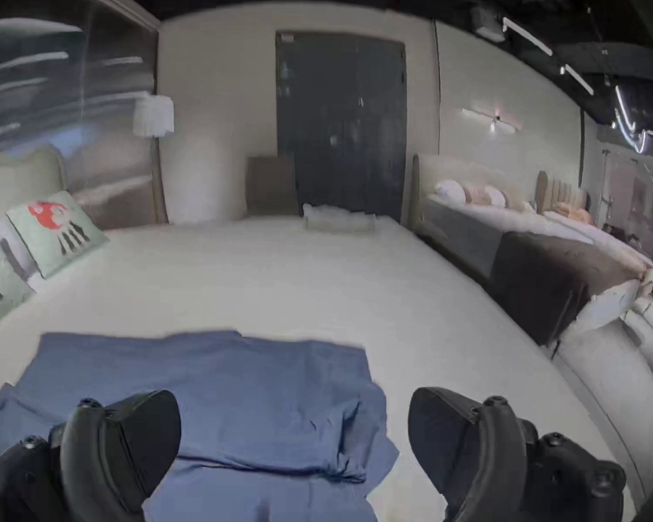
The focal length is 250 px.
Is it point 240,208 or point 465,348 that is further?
point 240,208

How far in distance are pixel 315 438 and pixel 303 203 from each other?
2636 mm

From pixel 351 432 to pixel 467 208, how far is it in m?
2.264

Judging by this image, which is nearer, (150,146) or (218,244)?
(218,244)

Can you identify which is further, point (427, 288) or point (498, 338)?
point (427, 288)

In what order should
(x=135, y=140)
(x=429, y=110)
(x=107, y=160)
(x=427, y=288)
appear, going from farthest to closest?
(x=429, y=110)
(x=135, y=140)
(x=107, y=160)
(x=427, y=288)

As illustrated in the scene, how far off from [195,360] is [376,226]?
927 millimetres

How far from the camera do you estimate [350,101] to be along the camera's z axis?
92.27 inches

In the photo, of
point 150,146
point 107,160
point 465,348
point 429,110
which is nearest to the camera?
point 465,348

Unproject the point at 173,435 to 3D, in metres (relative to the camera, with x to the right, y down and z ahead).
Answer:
(-0.062, 0.073, 0.072)

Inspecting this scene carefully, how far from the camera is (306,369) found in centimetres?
32.2

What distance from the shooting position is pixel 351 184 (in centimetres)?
270.7

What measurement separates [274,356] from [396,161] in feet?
9.207

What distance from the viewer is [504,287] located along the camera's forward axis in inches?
53.94

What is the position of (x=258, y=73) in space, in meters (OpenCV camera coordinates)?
(-0.650, -2.006, 2.081)

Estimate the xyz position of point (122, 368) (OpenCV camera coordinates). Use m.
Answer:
(-0.318, 0.168, 0.274)

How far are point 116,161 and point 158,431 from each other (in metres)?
2.462

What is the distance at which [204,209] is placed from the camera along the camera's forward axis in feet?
8.233

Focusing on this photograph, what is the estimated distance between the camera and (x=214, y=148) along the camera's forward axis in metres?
2.298

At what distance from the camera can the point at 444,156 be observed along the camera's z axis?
2.610m

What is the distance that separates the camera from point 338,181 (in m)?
2.672

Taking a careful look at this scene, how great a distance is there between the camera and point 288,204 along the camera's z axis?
1793 millimetres

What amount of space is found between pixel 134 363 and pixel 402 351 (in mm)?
441
